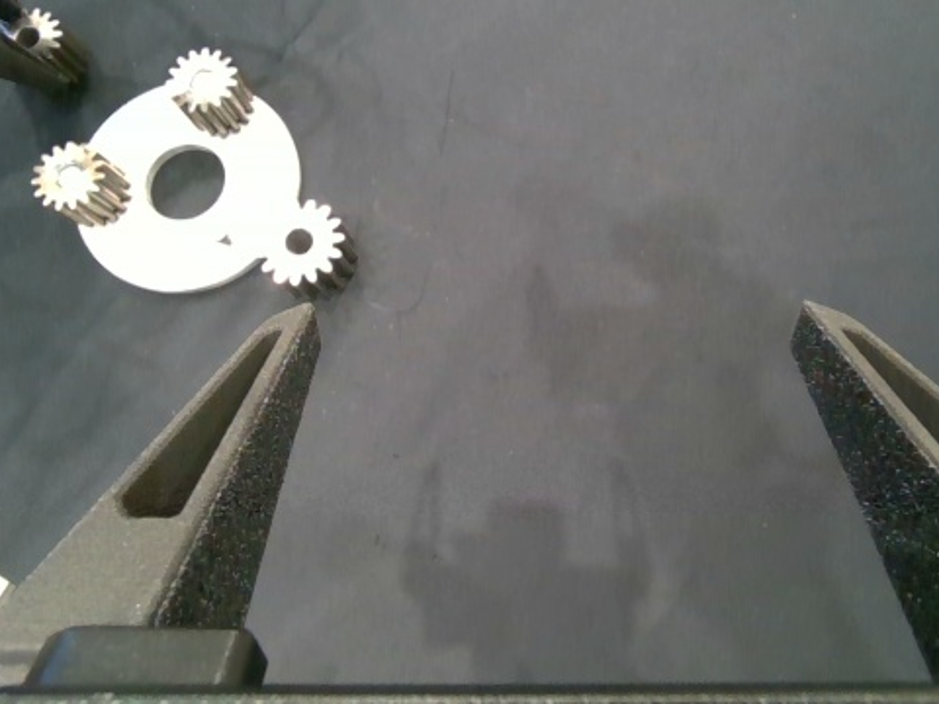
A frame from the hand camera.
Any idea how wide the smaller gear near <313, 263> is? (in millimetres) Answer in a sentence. The physical width of the smaller gear near <313, 263> comes out to 44 millimetres.
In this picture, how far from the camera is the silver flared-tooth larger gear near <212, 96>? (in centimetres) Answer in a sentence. The depth of the silver flared-tooth larger gear near <212, 96> is 37.1 centimetres.
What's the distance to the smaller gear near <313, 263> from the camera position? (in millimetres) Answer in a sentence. From the lens, the smaller gear near <313, 263> is about 358 millimetres away.
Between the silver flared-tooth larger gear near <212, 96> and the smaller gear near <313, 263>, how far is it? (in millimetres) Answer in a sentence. The Euclidean distance from the smaller gear near <313, 263> to the silver flared-tooth larger gear near <212, 96> measures 119 millimetres.
